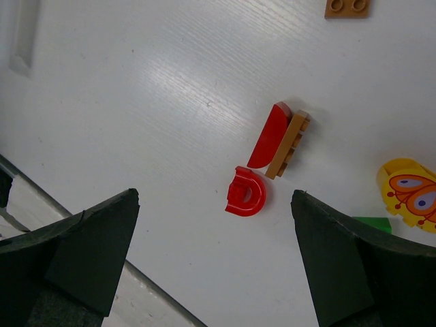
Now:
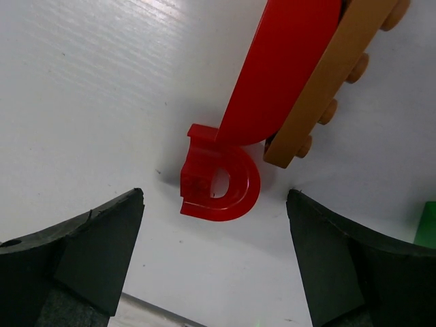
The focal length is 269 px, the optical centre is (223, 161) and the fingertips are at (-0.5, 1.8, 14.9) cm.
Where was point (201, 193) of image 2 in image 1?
[237, 199]
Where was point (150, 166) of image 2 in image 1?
[212, 188]
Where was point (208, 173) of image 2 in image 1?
[242, 187]
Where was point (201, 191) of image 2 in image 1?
[237, 198]
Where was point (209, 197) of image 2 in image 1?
[241, 201]
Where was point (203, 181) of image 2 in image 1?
[239, 192]
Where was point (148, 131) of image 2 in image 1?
[216, 168]
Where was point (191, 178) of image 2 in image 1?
[234, 189]
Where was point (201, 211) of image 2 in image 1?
[236, 210]
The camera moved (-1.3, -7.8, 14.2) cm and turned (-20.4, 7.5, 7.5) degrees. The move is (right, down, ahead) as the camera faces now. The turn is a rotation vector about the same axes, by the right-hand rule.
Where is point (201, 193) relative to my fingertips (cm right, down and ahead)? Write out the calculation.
In image 1: (237, 199)
Lens distortion: small
Corrected for the turn = (237, 199) rotated by (20.4, -7.5, -7.5) degrees = (200, 102)
Parallax in y = 102 - 193 = -91 px
Pixels from centre = 102 - 161 = -59 px
Depth = (focal length * move down - pixels from centre * move ahead) / parallax = (269 * (-7.8) - (-59) * 14.2) / (-91) = (-2098.2 - (-837.8)) / (-91) = -1260.4 / (-91) = 13.9 cm
Right of the camera = (x - centre x) * depth / focal length = (201 - 223) * 13.9 / 269 = -1.1 cm
Down from the camera = (y - centre y) * depth / focal length = (193 - 161) * 13.9 / 269 = 1.7 cm
From the fingertips = (right, down, depth) - fingertips = (-1.1, 1.7, 13.9) - (-0.5, 1.8, 14.9) = (-0.6, -0.1, -1.0) cm
Between the fingers? maybe
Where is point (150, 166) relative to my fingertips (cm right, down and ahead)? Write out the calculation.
In image 1: (212, 188)
Lens distortion: small
Corrected for the turn = (212, 188) rotated by (20.4, -7.5, -7.5) degrees = (173, 94)
Parallax in y = 94 - 166 = -72 px
Pixels from centre = 94 - 161 = -67 px
Depth = (focal length * move down - pixels from centre * move ahead) / parallax = (269 * (-7.8) - (-67) * 14.2) / (-72) = (-2098.2 - (-951.4)) / (-72) = -1146.8 / (-72) = 15.9 cm
Right of the camera = (x - centre x) * depth / focal length = (150 - 223) * 15.9 / 269 = -4.3 cm
Down from the camera = (y - centre y) * depth / focal length = (166 - 161) * 15.9 / 269 = 0.3 cm
From the fingertips = (right, down, depth) - fingertips = (-4.3, 0.3, 15.9) - (-0.5, 1.8, 14.9) = (-3.8, -1.5, 1.0) cm
Between the fingers? no
